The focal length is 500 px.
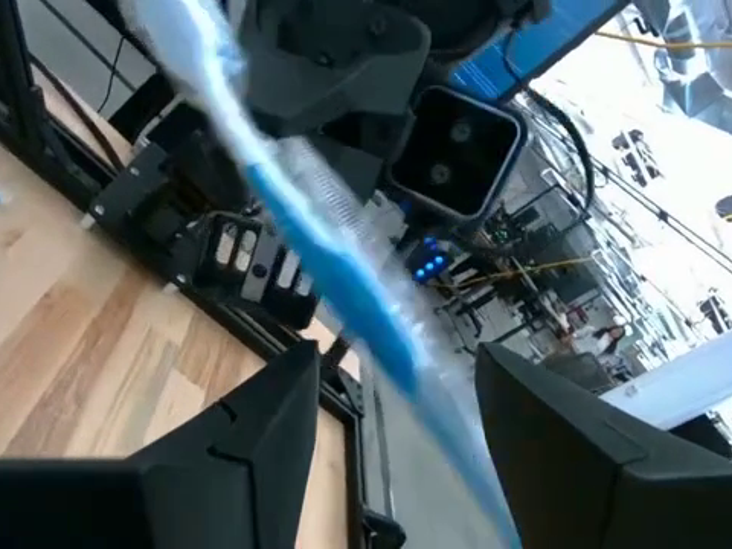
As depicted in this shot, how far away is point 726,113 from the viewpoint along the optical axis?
3.782m

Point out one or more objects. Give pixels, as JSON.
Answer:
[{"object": "toothbrush", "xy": [351, 290]}]

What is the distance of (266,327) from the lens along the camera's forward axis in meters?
0.635

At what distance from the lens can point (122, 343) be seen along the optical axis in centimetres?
44.1

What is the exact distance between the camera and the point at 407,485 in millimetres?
2655

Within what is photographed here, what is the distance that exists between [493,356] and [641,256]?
5393 millimetres

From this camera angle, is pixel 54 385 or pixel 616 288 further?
pixel 616 288

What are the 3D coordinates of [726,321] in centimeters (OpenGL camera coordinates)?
(319.9, -41.4, -445.2)

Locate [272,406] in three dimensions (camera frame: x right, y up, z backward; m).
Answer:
(-0.014, -0.020, -0.073)

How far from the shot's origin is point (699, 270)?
4.578 meters

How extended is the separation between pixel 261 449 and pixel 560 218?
5426 millimetres

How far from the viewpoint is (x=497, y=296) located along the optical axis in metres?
5.091

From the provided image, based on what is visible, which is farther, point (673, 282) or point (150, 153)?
point (673, 282)

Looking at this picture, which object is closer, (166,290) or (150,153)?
(166,290)

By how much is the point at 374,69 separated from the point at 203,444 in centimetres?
11.9

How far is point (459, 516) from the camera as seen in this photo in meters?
2.985

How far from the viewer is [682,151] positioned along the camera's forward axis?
4.364 metres

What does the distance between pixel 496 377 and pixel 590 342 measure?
524.3cm
